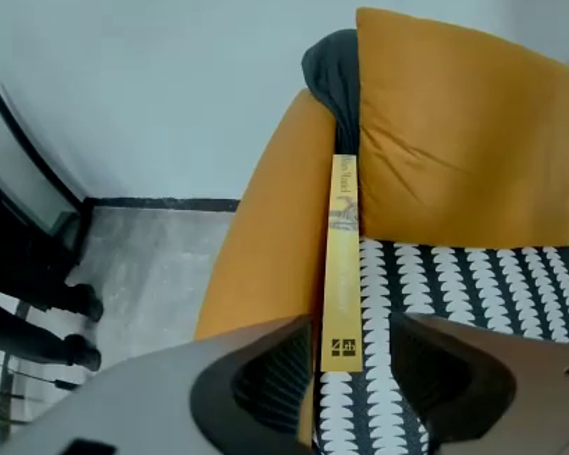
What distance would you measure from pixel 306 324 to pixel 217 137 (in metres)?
0.630

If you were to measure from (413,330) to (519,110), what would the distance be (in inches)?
13.19

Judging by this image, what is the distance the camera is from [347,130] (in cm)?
33.3

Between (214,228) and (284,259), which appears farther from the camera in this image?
(214,228)

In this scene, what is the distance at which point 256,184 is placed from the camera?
0.258 metres

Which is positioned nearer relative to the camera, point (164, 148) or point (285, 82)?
point (285, 82)

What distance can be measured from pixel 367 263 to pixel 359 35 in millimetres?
360

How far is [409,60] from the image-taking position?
0.643 feet

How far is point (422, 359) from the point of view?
0.059m

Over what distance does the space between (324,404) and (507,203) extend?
1.282 ft

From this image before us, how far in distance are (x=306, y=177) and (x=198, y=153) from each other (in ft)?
1.783

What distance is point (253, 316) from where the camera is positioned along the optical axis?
0.555ft

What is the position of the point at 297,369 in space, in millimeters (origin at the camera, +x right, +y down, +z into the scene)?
(2, 63, 85)

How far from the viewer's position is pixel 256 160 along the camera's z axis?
2.135 ft

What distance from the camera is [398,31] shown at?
0.616 ft

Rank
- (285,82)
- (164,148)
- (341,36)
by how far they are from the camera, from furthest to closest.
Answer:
1. (164,148)
2. (285,82)
3. (341,36)

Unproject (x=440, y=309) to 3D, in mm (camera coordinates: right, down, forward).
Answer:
(217, 127, 239)

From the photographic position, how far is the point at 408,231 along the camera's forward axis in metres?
0.296

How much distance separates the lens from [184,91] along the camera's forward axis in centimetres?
48.7

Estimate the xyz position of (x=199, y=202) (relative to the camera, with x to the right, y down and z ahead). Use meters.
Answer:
(-0.359, -0.101, 0.898)

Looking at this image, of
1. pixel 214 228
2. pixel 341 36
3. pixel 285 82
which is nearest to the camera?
pixel 341 36

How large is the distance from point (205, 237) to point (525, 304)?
98.9cm

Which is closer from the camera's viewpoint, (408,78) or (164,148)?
(408,78)
